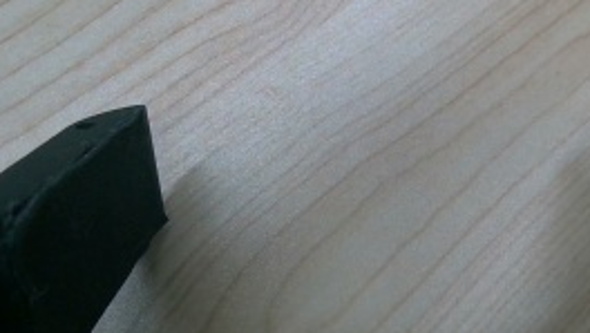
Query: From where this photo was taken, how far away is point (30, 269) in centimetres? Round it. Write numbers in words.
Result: Six centimetres
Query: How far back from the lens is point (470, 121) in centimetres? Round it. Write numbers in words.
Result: Ten centimetres
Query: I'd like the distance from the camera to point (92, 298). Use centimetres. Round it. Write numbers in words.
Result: Seven centimetres
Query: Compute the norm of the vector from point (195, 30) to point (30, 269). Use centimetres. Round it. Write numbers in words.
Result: Seven centimetres
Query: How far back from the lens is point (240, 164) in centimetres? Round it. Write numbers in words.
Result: Ten centimetres
